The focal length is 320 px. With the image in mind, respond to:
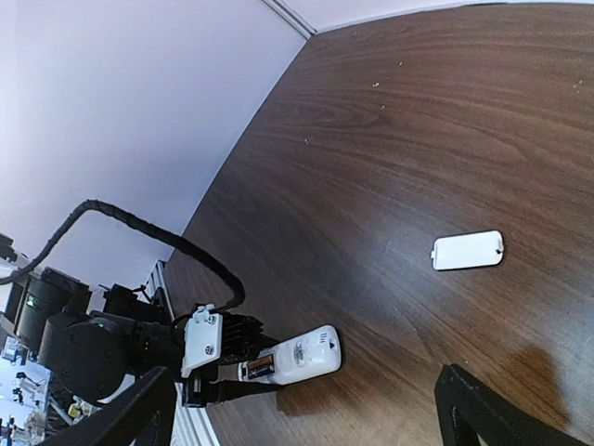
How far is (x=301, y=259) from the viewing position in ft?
1.24

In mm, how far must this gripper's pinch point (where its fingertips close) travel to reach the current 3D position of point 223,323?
153

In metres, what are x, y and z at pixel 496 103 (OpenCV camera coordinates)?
(0.198, -0.119, 0.262)

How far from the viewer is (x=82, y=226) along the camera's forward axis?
639mm

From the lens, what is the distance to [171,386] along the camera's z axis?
3.58 inches

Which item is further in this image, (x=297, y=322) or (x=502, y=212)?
(x=297, y=322)

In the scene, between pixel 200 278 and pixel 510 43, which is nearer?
pixel 510 43

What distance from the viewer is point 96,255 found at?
2.222 feet

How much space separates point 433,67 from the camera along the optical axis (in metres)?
0.35

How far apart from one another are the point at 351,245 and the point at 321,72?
389 mm

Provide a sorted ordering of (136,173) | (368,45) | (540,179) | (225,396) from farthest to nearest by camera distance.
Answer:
(136,173) → (368,45) → (225,396) → (540,179)

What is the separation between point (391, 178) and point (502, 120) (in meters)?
0.14

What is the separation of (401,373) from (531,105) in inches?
10.69

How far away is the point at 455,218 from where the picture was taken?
0.833ft

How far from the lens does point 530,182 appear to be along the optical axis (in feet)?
0.69

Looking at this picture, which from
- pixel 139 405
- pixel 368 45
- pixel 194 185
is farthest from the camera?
pixel 194 185

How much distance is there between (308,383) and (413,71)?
1.310 feet

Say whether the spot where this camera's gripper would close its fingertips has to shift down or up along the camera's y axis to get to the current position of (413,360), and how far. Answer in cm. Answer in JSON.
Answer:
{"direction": "down", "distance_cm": 5.9}

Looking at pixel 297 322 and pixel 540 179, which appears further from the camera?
pixel 297 322

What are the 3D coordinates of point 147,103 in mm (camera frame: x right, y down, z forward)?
(-350, -266, 623)

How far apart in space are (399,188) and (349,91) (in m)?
0.22

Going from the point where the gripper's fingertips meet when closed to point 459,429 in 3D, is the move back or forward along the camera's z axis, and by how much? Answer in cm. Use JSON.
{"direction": "back", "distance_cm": 1.7}

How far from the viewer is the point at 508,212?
219 millimetres

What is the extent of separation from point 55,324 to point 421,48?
0.51 meters

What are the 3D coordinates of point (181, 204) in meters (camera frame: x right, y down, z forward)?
(-0.295, -0.040, 0.738)

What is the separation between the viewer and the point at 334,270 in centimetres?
33.1

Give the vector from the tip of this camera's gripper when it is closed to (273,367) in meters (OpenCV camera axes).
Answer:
(-0.031, 0.097, 0.210)
